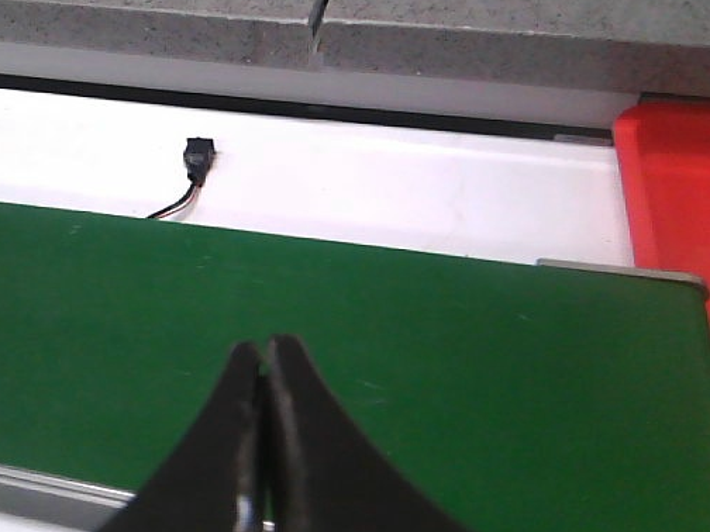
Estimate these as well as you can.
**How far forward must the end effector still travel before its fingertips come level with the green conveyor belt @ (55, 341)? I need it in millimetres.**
202 mm

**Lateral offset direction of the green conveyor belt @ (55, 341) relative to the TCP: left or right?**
Left

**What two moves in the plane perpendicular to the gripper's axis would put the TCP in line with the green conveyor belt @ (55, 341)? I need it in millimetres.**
106 mm to the left / 114 mm down

